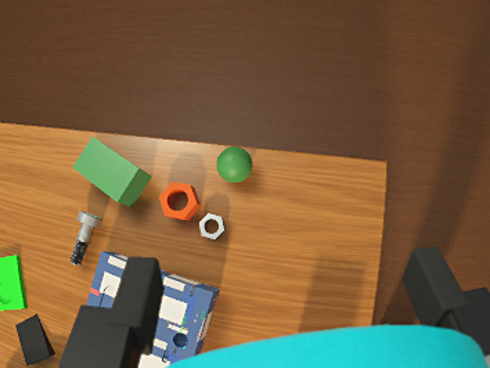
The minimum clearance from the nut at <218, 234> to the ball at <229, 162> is 1.5 in.
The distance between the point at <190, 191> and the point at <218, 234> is 2.2 in.
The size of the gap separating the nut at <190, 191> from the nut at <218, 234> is 0.6 in.
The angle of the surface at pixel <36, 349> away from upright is 77°.
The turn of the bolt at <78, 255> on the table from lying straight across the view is 72°.
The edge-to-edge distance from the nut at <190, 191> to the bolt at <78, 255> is 3.2 in.
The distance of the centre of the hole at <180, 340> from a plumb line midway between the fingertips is 5.4 in.
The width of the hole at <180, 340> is 0.6 in.
